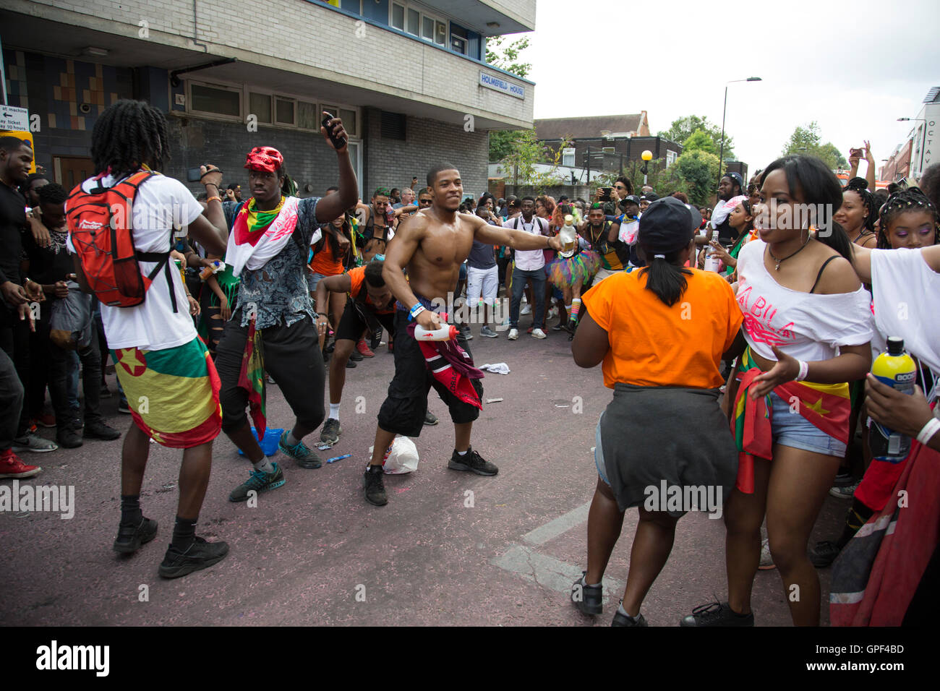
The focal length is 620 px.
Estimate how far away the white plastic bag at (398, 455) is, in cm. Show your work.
Opposite edges: (400, 436), (400, 474)
Physical size: about 27.2 cm
Size in pixels = 474 - 436 = 38 px
Distance from the camera = focal length * physical size / size in pixels = 620 * 27.2 / 38 = 443.8 cm
